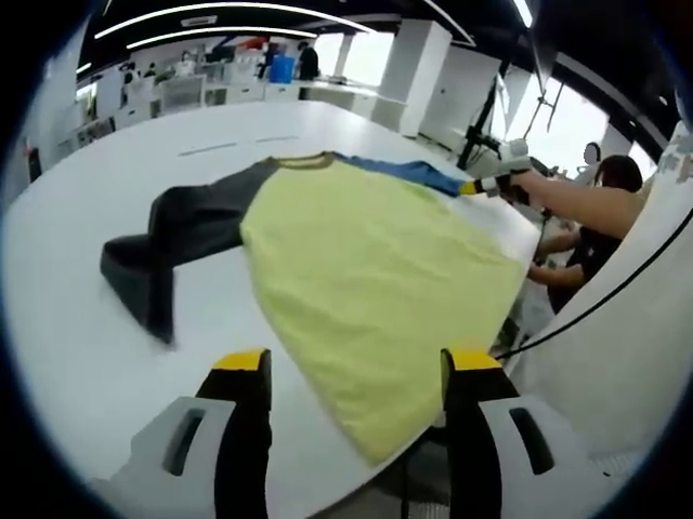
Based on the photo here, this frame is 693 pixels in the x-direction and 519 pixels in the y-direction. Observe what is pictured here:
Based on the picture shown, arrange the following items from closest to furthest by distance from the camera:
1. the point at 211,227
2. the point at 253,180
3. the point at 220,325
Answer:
1. the point at 220,325
2. the point at 211,227
3. the point at 253,180

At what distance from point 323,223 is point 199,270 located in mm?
154

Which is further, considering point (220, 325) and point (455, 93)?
point (455, 93)

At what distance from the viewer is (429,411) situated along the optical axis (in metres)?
0.146

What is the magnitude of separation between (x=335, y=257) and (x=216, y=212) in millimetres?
155

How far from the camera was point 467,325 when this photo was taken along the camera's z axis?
8.54 inches

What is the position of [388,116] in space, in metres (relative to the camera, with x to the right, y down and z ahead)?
(0.608, -2.555, 3.680)

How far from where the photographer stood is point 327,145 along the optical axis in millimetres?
501

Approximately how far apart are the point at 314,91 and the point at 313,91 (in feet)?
0.073

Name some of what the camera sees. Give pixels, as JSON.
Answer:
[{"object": "white table", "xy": [87, 238]}]

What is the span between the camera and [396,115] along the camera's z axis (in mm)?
3563

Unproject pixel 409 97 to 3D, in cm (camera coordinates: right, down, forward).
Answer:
(97.0, -278.6, 332.5)

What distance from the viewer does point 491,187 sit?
410 millimetres

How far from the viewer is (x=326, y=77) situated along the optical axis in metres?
3.528

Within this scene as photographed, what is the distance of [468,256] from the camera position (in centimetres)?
30.4

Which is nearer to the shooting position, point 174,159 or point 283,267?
point 283,267

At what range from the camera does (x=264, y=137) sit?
1.528ft

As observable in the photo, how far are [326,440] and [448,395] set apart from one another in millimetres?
97
